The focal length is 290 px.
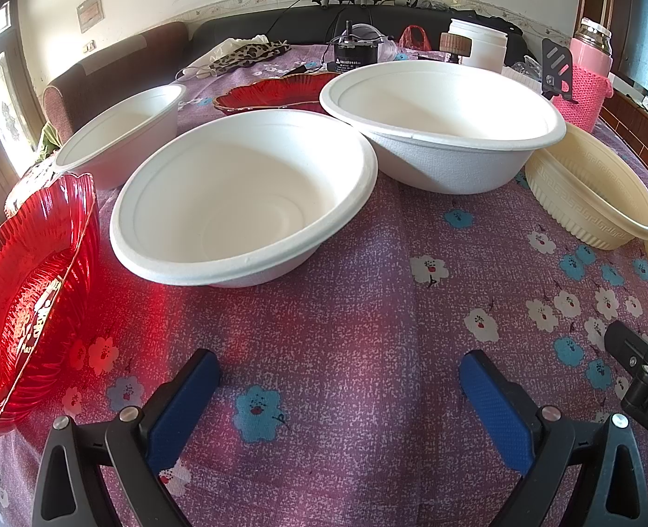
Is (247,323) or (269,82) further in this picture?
(269,82)

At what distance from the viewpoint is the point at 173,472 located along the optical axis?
8.1cm

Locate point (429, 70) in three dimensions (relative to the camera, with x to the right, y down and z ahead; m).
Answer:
(0.082, -0.155, 0.178)

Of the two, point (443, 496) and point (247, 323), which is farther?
point (247, 323)

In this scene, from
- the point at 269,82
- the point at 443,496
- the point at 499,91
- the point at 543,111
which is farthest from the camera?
the point at 269,82

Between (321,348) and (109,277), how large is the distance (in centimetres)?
14.1

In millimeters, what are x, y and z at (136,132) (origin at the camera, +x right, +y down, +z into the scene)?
(-142, -98, 163)

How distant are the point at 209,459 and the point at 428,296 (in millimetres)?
120

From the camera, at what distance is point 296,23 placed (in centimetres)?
102.0

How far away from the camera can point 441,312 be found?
0.400 ft

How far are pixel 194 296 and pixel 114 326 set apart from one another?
0.178 ft

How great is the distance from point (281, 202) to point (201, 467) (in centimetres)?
14.5

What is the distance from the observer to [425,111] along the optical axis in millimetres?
193

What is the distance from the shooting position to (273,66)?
405 mm

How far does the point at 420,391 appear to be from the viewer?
0.330 feet

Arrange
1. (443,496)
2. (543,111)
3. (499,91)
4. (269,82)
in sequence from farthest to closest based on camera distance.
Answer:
(269,82) → (499,91) → (543,111) → (443,496)

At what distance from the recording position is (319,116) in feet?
0.48

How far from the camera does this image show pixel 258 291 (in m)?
0.13

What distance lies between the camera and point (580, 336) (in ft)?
0.34

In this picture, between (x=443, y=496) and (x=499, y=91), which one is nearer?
(x=443, y=496)

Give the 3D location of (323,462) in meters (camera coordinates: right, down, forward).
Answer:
(-0.001, 0.072, 0.086)

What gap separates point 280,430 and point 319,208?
113mm

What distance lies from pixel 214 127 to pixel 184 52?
1667mm
